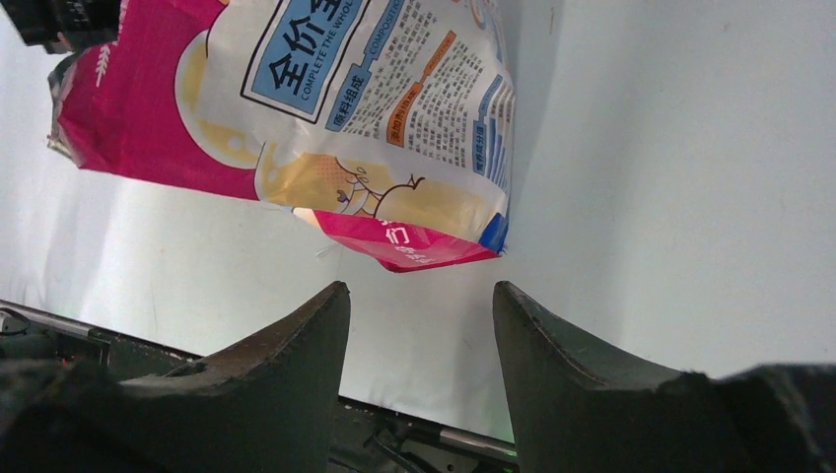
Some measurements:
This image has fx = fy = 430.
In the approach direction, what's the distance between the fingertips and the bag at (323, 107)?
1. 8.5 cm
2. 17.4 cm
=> 1
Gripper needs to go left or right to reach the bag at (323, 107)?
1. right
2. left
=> 2
